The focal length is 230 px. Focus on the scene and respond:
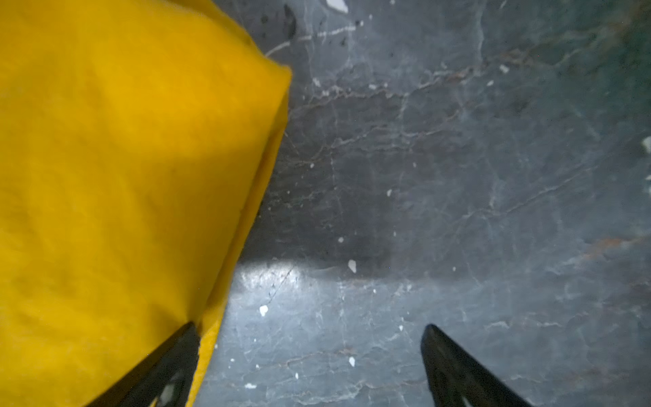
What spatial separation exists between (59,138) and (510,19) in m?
0.176

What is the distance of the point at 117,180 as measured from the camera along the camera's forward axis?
0.084 m

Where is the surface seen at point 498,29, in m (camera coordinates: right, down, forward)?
(0.075, -0.066, 0.093)

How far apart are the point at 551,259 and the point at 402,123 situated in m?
0.111

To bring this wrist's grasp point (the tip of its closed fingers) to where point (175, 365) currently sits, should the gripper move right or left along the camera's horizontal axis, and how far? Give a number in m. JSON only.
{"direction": "left", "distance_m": 0.049}

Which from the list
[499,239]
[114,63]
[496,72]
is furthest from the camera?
[499,239]

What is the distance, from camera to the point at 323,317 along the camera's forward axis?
121mm

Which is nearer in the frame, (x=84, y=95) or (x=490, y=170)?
(x=84, y=95)

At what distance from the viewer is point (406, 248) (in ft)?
0.377

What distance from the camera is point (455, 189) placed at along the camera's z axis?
0.358ft

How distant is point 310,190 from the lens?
0.104 m

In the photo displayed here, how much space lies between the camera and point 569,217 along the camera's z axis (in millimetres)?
118

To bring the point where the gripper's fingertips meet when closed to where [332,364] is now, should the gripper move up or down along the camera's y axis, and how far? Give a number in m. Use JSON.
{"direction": "down", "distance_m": 0.035}

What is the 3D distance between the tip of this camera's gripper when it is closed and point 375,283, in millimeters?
40

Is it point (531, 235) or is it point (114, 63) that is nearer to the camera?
point (114, 63)

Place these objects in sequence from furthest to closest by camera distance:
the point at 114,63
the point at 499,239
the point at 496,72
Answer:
the point at 499,239 → the point at 496,72 → the point at 114,63

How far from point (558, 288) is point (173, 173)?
203 millimetres

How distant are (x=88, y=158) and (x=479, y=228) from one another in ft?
0.557

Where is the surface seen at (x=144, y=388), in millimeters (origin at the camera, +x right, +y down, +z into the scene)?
(-49, 49, 65)

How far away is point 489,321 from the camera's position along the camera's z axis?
130 mm

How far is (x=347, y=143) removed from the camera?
10.0 cm

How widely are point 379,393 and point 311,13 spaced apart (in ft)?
0.614

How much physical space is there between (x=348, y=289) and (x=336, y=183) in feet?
0.172

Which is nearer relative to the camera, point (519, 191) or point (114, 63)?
point (114, 63)

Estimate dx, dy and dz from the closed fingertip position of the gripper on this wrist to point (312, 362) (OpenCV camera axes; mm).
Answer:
(-2, 33, 33)

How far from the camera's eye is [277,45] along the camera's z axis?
8.9 centimetres

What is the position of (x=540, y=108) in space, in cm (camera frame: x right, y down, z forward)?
(10.2, -4.0, 10.3)
